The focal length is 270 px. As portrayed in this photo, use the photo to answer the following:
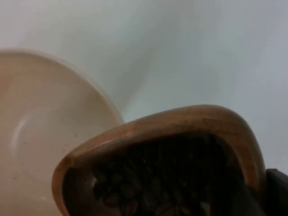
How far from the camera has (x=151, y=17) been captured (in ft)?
1.127

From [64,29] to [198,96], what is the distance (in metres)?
0.185

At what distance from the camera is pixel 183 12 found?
0.346 metres

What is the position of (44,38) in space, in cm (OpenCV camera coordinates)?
(-12.1, -9.4, 33.6)

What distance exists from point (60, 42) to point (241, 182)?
29.4 cm

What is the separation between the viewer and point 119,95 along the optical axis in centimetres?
33.9

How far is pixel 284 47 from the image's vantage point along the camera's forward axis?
0.354 meters

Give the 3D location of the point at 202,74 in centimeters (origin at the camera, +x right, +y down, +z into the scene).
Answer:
(7.5, -5.3, 34.7)

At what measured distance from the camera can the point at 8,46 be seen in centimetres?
33.3

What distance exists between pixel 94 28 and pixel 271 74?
0.755 feet

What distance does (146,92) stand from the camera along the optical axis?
13.50 inches

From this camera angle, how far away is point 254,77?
35.1cm

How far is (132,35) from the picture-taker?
1.122ft

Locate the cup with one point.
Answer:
(180,126)

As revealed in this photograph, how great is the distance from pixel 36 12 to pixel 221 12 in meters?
0.228
